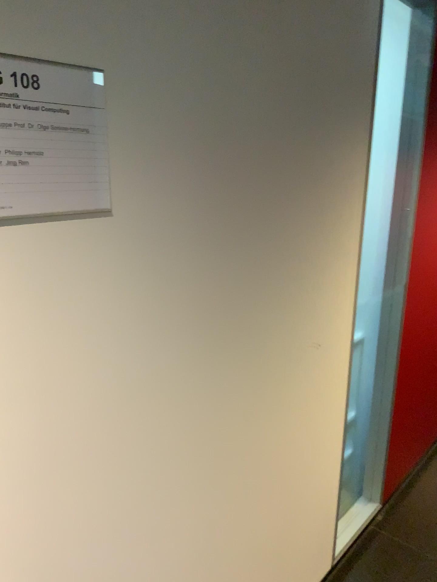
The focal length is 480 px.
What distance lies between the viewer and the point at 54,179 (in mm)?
712

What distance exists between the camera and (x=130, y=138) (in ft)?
2.66

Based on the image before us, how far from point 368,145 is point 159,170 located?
87 centimetres

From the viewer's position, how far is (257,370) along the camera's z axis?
4.01ft

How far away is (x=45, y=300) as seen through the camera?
0.74m

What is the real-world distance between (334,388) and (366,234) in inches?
26.8

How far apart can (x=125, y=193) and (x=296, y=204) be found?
548mm

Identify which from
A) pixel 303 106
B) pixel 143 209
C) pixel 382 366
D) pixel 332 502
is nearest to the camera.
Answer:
pixel 143 209

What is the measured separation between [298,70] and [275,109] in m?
0.13

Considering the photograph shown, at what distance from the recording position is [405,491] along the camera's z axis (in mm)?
2422

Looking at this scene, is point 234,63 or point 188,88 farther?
point 234,63

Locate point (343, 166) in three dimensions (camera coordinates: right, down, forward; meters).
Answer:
(0.36, -0.34, 1.37)

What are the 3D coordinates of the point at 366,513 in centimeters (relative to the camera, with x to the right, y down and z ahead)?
(67, 103, 217)

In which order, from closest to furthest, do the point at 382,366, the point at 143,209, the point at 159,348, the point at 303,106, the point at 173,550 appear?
1. the point at 143,209
2. the point at 159,348
3. the point at 173,550
4. the point at 303,106
5. the point at 382,366

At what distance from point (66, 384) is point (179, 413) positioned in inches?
12.1

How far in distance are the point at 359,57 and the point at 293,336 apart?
0.78m

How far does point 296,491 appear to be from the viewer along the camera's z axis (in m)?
1.51

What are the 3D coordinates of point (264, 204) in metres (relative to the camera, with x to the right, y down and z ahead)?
(0.11, -0.19, 1.13)

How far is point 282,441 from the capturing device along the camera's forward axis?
1.39 m

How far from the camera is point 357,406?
6.94ft

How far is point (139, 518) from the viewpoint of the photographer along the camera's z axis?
0.99 metres

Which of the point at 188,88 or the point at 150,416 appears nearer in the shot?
the point at 188,88
